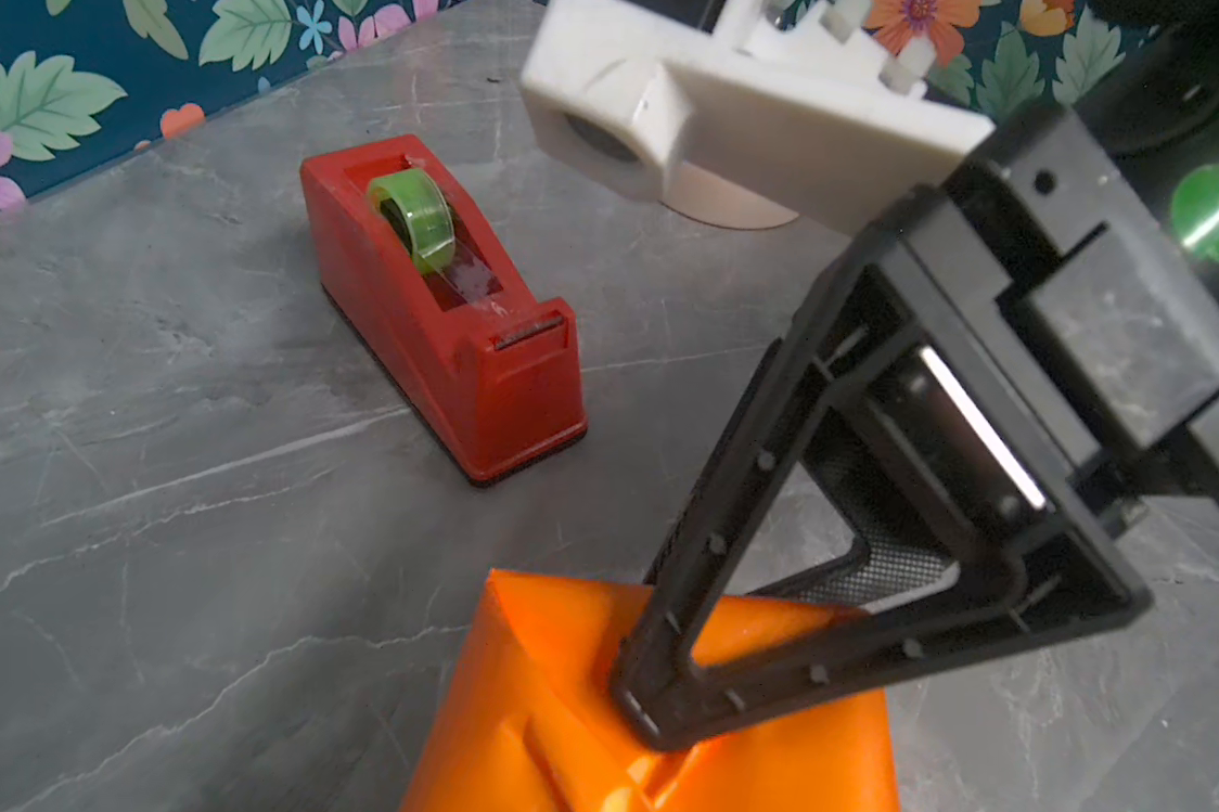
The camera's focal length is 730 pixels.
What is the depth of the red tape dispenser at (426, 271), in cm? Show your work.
Actual span: about 16.0 cm
Endpoints: (335, 152), (561, 446)
Span in pixels = sqrt((561 - 335)^2 + (446 - 152)^2) = 371 px
Distance from the camera = focal length * actual span / span in pixels = 730 * 16.0 / 371 = 31.5 cm
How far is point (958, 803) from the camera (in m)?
0.262
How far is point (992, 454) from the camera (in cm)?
11.0
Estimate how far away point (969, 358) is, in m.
0.106
